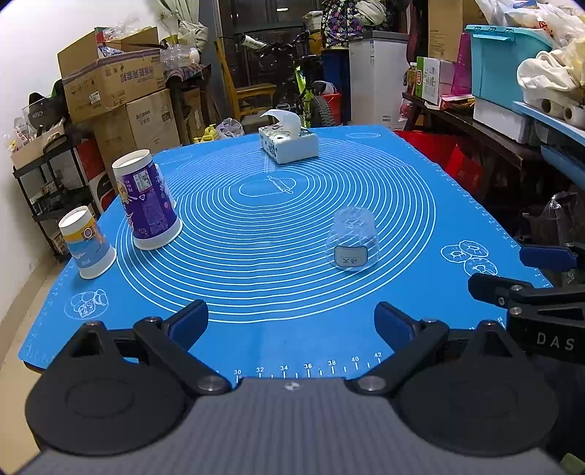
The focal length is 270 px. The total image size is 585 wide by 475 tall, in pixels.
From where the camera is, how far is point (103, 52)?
0.741 m

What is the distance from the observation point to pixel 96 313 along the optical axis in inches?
10.13

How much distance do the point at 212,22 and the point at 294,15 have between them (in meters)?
1.271

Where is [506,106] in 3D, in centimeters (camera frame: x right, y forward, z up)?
(66.0, 57.4, 40.8)

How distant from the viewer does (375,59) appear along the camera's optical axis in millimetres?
1293

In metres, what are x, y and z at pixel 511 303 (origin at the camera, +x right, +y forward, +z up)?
(0.119, 0.110, -0.035)

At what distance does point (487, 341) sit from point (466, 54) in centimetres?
108.6

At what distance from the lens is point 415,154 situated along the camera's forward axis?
541 mm

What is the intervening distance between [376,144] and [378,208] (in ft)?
0.938

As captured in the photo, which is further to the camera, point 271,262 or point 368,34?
point 368,34

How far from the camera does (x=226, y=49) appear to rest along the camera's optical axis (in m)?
2.112

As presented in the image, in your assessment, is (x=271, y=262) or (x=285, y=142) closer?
(x=271, y=262)

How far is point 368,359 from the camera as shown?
204mm

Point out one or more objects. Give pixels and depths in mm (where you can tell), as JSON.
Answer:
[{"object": "blue mat", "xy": [292, 335], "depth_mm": 231}, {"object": "clear plastic cup", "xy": [353, 239]}, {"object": "tissue box", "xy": [289, 144], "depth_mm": 512}, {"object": "purple paper cup", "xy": [145, 204], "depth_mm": 315}, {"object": "small yellow-blue cup", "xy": [85, 242], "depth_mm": 285}]

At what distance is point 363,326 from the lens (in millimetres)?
231

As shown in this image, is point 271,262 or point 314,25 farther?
point 314,25

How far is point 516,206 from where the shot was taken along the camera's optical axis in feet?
2.244

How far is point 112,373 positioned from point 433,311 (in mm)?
259
